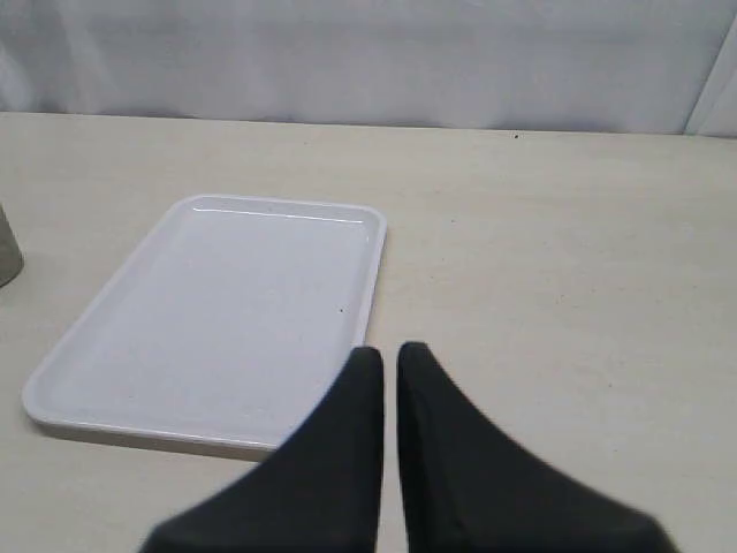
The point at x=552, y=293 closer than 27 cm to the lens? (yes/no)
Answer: no
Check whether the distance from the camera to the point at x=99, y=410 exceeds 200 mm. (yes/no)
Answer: yes
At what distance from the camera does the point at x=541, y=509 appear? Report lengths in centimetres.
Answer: I'd say 6 cm.
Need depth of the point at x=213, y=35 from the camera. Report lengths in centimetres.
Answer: Approximately 69 cm.
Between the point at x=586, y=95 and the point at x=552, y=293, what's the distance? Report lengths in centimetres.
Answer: Straight line: 34 cm.
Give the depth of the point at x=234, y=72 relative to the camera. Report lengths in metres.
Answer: 0.71 m or so.
